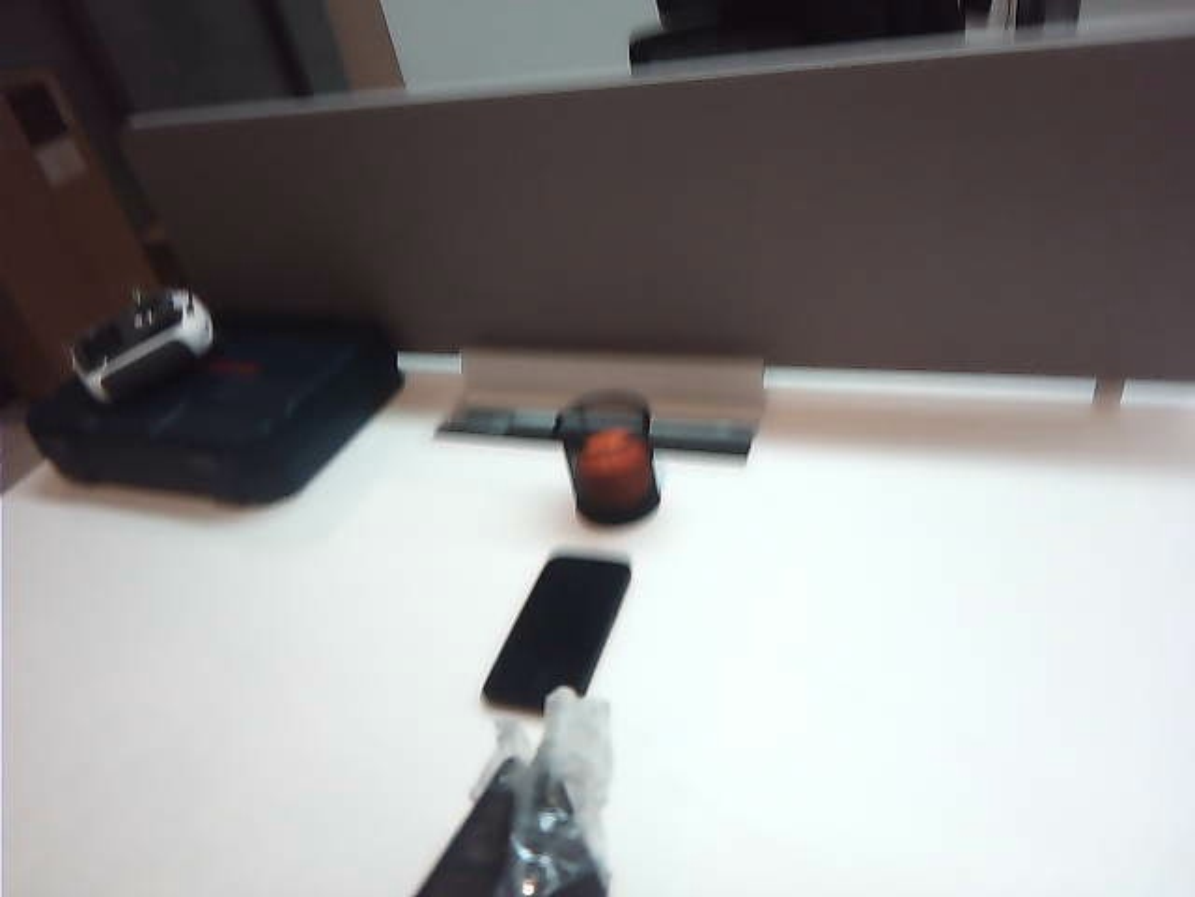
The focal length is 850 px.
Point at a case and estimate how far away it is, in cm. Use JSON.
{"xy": [243, 428], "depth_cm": 88.4}
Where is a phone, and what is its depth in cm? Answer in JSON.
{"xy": [553, 645], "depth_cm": 67.6}
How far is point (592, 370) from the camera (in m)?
0.95
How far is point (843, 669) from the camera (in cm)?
62.1
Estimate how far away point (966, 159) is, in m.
0.70
